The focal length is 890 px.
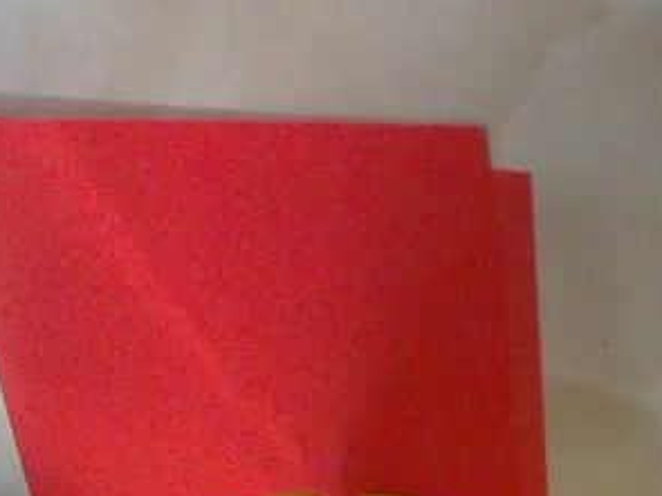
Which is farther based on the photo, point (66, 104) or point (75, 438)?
point (75, 438)

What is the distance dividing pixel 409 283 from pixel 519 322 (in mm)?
11

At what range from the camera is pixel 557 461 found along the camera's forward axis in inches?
2.92

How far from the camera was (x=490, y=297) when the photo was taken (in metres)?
0.07

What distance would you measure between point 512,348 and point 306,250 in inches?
0.93

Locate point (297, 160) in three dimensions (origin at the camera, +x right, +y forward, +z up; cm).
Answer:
(-0.3, 8.3, 0.8)

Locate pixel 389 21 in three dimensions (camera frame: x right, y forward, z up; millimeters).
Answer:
(5, 70, 18)

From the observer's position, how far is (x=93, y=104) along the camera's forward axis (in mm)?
103

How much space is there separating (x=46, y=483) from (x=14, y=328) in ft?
0.10

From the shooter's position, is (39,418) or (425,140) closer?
(425,140)

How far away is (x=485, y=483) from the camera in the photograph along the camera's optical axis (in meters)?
0.08

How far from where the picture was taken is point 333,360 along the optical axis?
0.295 feet

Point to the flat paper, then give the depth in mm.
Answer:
(236, 308), 98 mm

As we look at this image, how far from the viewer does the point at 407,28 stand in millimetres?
69

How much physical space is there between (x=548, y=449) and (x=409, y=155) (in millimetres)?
27

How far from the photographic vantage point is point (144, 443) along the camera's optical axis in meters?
0.12

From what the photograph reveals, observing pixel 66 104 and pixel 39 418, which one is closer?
pixel 66 104

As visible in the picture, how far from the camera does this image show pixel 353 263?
83mm
